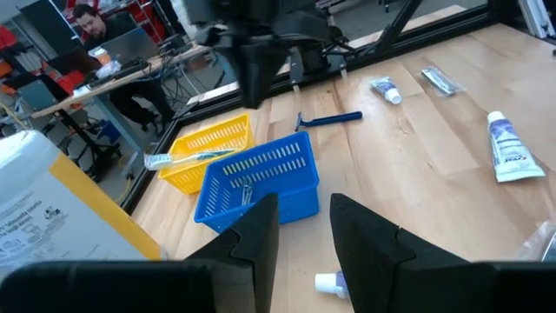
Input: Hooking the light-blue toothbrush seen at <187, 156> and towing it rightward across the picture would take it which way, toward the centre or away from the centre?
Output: toward the centre
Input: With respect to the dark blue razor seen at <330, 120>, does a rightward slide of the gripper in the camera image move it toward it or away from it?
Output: toward it
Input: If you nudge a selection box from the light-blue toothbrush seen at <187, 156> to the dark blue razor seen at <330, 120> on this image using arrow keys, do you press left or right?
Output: right
